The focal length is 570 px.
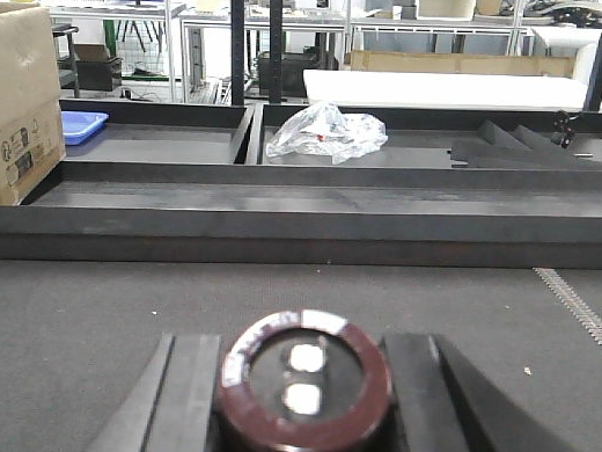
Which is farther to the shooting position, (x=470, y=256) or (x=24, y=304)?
(x=470, y=256)

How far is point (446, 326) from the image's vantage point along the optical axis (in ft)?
2.111

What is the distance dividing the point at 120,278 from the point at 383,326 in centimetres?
32.5

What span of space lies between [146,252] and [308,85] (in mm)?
1400

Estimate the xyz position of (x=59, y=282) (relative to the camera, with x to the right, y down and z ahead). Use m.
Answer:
(-0.293, 0.068, 0.697)

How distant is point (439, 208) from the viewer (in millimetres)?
934

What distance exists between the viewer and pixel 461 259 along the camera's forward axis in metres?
0.759

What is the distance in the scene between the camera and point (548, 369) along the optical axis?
22.95 inches

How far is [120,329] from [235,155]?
72.7cm

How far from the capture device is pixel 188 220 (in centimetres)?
72.0

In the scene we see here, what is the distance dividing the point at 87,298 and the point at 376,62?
9.152 feet

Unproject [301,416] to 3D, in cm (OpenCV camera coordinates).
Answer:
(0.0, 2.8, 8.6)

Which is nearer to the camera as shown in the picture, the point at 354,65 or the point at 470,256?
the point at 470,256

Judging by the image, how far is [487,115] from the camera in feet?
5.536

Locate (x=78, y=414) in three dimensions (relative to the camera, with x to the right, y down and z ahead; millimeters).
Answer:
(-196, 165, 506)

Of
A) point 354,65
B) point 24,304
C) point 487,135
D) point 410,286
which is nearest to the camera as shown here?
point 24,304

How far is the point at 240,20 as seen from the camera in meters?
1.599

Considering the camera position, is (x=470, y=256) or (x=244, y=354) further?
(x=470, y=256)

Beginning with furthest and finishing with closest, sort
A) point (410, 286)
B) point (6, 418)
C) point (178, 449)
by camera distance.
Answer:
point (410, 286) > point (6, 418) > point (178, 449)

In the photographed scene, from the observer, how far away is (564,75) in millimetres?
3220

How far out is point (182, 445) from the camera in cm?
8.0

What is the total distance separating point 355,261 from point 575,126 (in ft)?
4.078

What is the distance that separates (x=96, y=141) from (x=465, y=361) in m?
1.536
